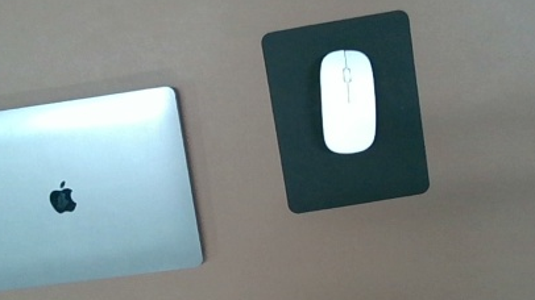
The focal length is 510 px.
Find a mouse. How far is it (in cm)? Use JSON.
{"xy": [348, 101], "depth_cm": 54.7}
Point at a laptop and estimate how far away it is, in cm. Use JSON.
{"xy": [62, 188], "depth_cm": 58.8}
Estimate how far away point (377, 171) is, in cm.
58.7
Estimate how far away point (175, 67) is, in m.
0.573
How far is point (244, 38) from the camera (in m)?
0.567
